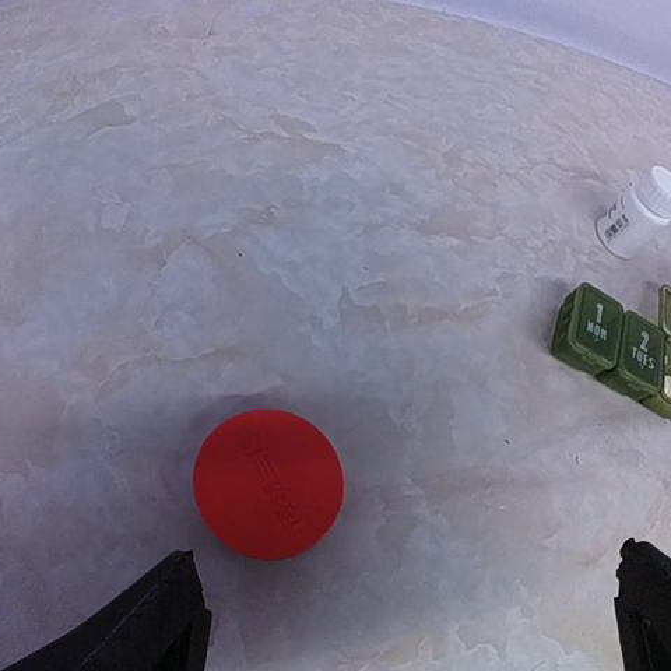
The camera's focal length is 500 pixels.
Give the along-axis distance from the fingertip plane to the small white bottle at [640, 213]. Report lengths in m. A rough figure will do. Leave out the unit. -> 0.20
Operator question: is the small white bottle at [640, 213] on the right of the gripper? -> yes
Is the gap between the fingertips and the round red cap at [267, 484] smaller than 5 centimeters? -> no
